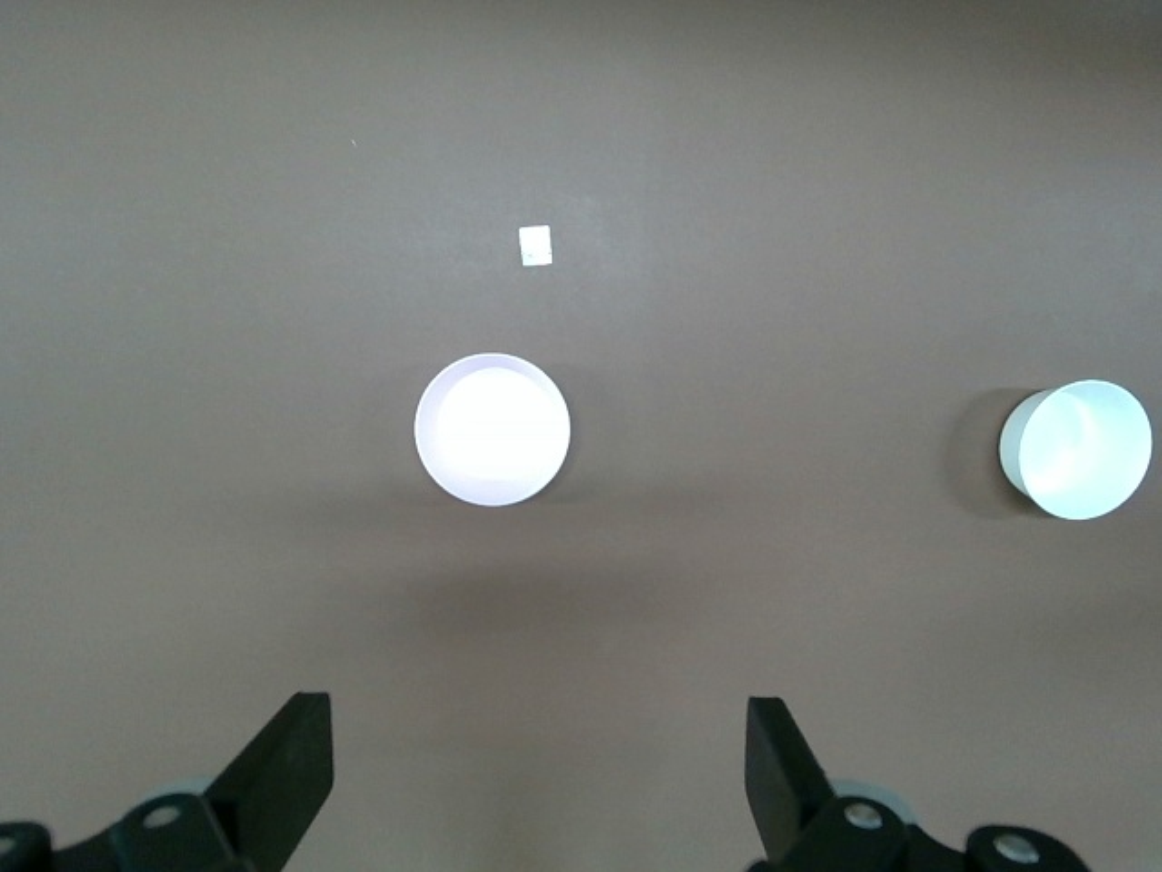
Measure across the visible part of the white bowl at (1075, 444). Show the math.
Real span ~ 11.7 cm
Edge pixels: (1060, 388), (1095, 516)
Apparent span = sqrt((1095 - 1060)**2 + (516 - 388)**2) = 133 px
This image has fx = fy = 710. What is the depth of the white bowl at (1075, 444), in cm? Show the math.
Depth = focal length * real span / apparent span = 710 * 11.7 / 133 = 62.5 cm
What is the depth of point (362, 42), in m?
0.54
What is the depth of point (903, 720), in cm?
65.7
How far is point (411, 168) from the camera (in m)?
0.56
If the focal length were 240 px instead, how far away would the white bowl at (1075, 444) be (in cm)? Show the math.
Depth = focal length * real span / apparent span = 240 * 11.7 / 133 = 21.1 cm
